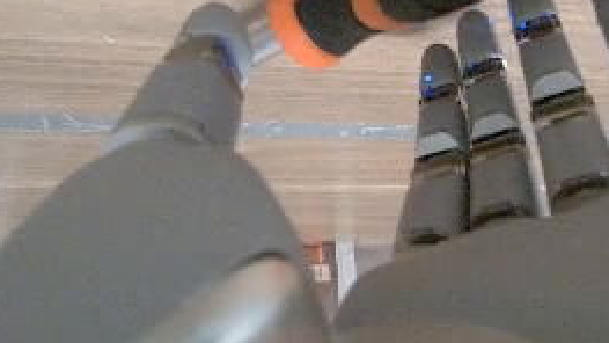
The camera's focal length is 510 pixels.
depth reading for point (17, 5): 195 mm
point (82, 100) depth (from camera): 261 mm
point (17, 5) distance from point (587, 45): 223 mm
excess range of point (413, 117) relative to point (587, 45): 73 mm
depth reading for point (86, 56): 226 mm
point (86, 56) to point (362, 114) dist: 130 mm
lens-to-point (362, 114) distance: 273 mm
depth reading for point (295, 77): 238 mm
